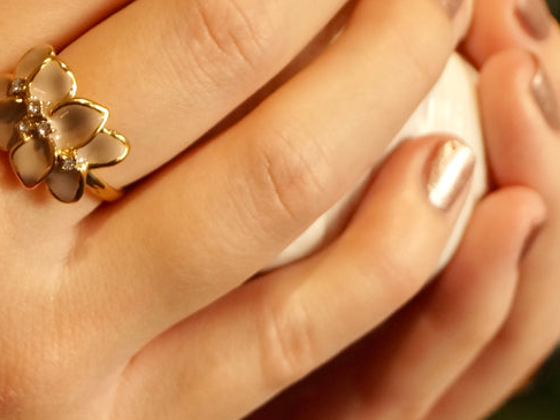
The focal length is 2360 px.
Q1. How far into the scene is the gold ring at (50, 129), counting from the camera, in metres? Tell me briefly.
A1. Along the camera's viewing axis, the gold ring at (50, 129) is 0.350 metres out.

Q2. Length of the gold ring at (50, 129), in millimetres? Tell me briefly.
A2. Measured end to end, the gold ring at (50, 129) is approximately 25 millimetres.

